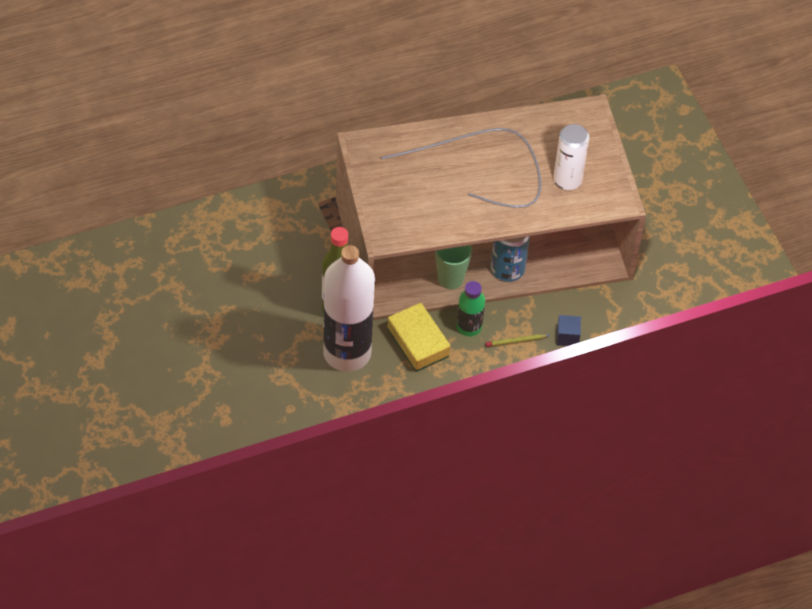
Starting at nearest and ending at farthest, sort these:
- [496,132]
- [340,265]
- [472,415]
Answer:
[472,415] < [340,265] < [496,132]

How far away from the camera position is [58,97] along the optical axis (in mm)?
5452

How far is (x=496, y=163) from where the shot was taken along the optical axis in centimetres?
436.5

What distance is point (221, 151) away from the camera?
5.382 meters

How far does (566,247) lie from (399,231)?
0.394 m

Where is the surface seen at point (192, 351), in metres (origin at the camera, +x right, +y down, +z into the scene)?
(-0.390, 0.086, 4.353)

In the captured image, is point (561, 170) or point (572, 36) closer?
point (561, 170)

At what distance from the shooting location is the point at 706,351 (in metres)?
3.995

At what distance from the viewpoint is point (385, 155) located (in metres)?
4.367

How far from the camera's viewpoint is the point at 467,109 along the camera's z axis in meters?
5.477

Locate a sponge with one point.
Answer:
(419, 337)

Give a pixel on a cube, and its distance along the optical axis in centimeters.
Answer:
[568, 330], 436.1 centimeters

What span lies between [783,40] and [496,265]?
1510mm

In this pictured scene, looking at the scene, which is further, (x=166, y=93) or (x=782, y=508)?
(x=166, y=93)

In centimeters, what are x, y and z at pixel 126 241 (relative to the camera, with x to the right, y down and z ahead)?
(-52.6, -11.9, 448.7)

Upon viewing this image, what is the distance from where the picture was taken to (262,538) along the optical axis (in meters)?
3.937

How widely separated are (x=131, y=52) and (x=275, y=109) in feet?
1.232

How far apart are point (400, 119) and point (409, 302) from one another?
111.6 cm

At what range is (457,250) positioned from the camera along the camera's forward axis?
442.1 cm
